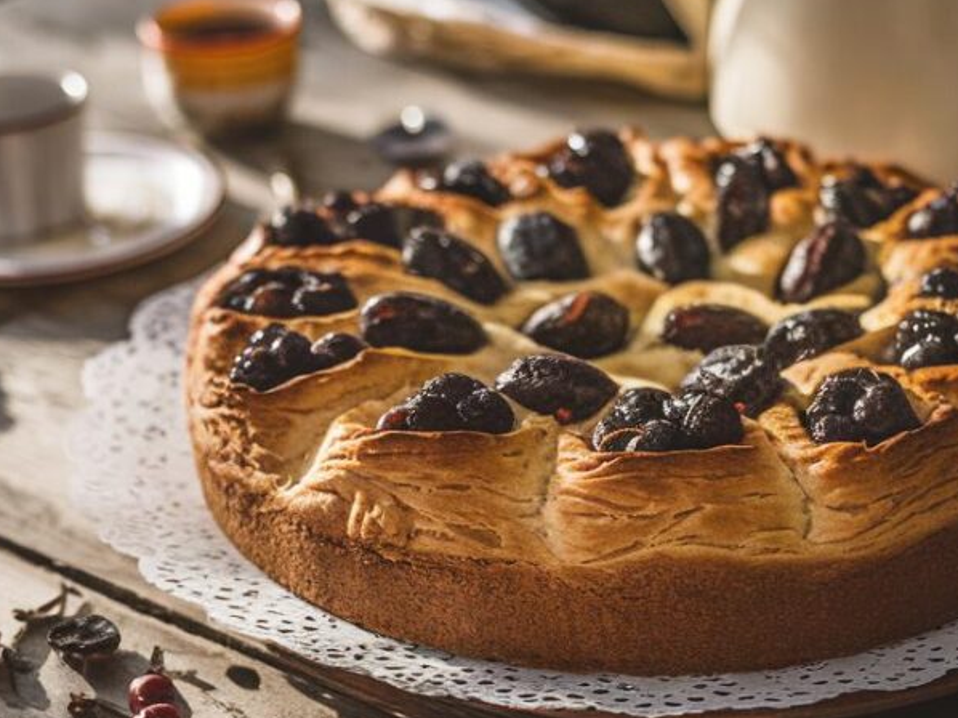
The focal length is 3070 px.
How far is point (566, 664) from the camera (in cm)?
85.8
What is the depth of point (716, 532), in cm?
84.6
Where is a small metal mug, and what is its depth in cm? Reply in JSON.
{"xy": [7, 156], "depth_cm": 108.1}
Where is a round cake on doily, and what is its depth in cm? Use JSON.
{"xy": [656, 406], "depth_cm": 86.9}
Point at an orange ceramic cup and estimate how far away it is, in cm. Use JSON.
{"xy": [223, 60], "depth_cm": 116.5}
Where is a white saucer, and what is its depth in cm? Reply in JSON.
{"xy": [109, 236], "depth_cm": 110.9}
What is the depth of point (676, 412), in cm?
86.3
